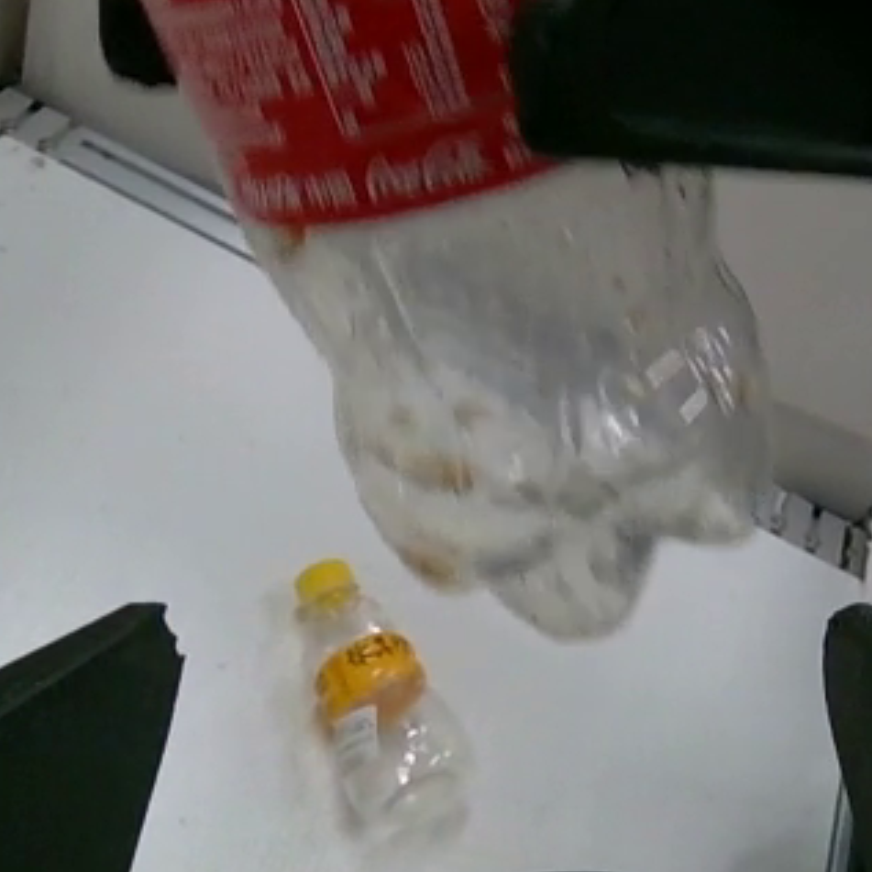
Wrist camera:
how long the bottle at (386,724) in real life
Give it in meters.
Around 0.152 meters, longest side.
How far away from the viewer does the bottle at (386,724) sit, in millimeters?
That's 582 millimeters.
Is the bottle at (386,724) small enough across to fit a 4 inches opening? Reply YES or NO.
YES
